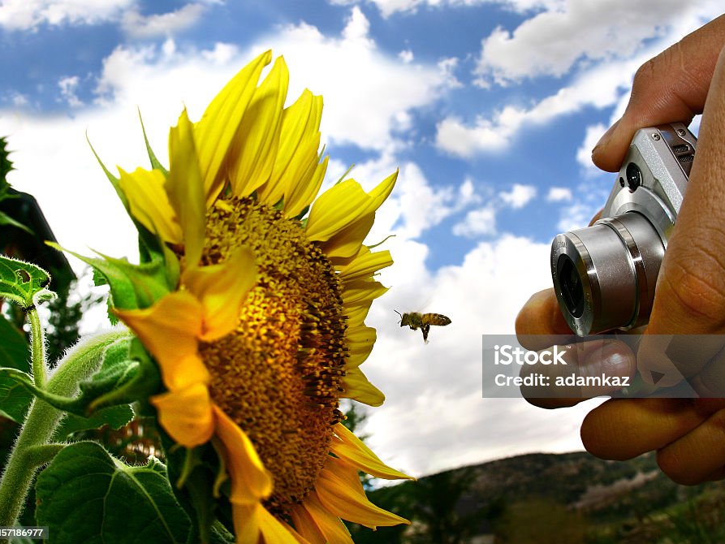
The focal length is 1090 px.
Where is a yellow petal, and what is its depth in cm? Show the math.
Position in the image: (187, 187)
Opposite edges: (183, 111), (196, 265)
Span in pixels = √((196 − 183)² + (265 − 111)²) = 155 px
Real span ≈ 4.8 cm
Distance from the camera = focal length × real span / span in pixels = 1090 × 4.8 / 155 = 33.8 cm
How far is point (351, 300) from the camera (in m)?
0.471
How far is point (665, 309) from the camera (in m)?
0.554
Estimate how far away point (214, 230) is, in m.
0.380
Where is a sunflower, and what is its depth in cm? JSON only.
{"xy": [265, 311], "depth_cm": 36.8}
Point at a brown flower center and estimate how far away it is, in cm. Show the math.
Position in the image: (278, 346)
Opposite edges: (264, 206), (296, 501)
Span in pixels = √((296 − 264)² + (501 − 206)²) = 297 px
Real span ≈ 10.5 cm
Distance from the camera = focal length × real span / span in pixels = 1090 × 10.5 / 297 = 38.5 cm
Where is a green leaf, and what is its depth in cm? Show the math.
Position in the image: (109, 385)
Opposite edges: (52, 405), (157, 367)
Span in pixels = √((157 − 52)² + (405 − 367)²) = 112 px
Real span ≈ 3.4 cm
Distance from the camera = focal length × real span / span in pixels = 1090 × 3.4 / 112 = 33.1 cm
